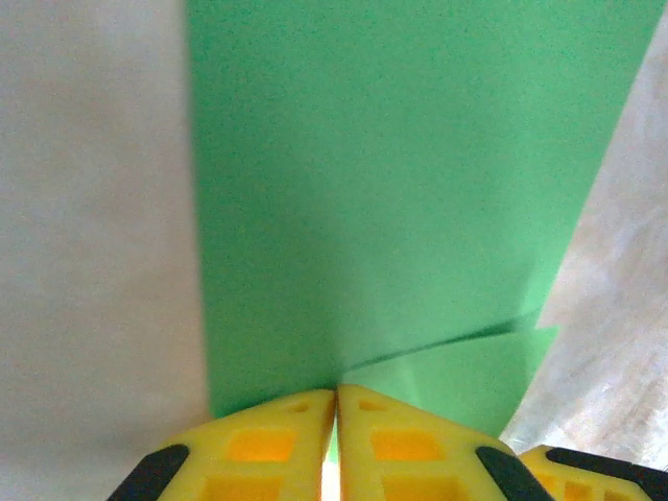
tool tip to the green sheet at 400,153 - 6 cm
